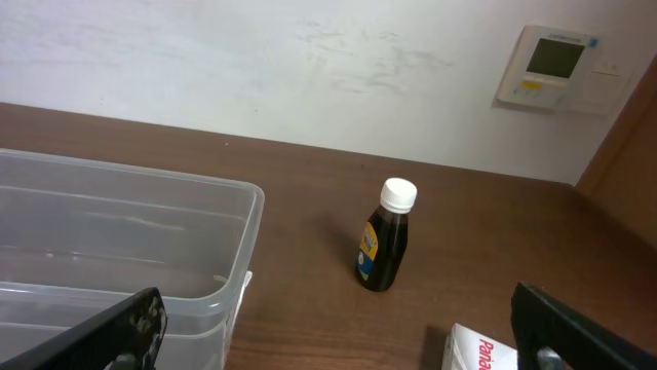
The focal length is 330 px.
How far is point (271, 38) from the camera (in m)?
0.547
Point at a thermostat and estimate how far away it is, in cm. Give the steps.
Position in the image: (552, 60)
Opposite edges: (540, 107), (555, 29)
Apparent size = √((555 - 540)² + (107 - 29)²) = 79 px
True size ≈ 13.3 cm
Distance = focal length × true size / apparent size = 330 × 13.3 / 79 = 55.6 cm
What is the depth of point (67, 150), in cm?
48.1
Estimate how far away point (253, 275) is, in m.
0.326
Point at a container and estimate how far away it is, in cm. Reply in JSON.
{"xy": [115, 229], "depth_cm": 29.6}
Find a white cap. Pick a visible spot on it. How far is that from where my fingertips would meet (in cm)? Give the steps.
Where the fingertips would meet: pixel (324, 306), depth ≈ 9.5 cm
White cap: pixel (400, 190), depth ≈ 29.4 cm
Ahead = object depth - fingertip depth = 29.4 - 9.5 = 19.9 cm
Right of the fingertips ≈ 6.7 cm
Down from the fingertips ≈ -2.9 cm
Straight-line distance = √(ahead² + right² + down²) = √(19.9² + 6.7² + (-2.9)²) = 21.2 cm
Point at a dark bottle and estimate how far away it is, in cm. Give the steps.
Position in the image: (382, 251)
Opposite edges: (366, 228), (407, 241)
Apparent size = √((407 - 366)² + (241 - 228)²) = 43 px
True size ≈ 4.0 cm
Distance = focal length × true size / apparent size = 330 × 4.0 / 43 = 30.7 cm
